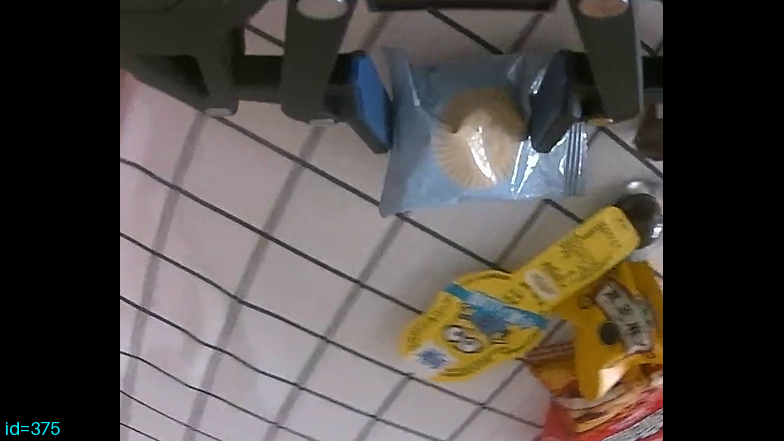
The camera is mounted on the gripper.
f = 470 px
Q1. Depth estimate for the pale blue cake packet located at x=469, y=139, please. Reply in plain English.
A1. That's 13.3 centimeters.

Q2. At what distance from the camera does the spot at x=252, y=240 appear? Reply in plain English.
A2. About 20.7 centimeters from the camera.

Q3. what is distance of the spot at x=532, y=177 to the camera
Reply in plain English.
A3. I'd say 14.5 centimeters.

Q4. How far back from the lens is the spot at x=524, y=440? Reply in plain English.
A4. Its depth is about 25.7 centimeters.

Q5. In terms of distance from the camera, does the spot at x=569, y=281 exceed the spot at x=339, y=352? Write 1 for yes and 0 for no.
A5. 0

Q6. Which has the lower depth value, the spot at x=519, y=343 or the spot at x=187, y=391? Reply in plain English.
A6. The spot at x=519, y=343, it seems.

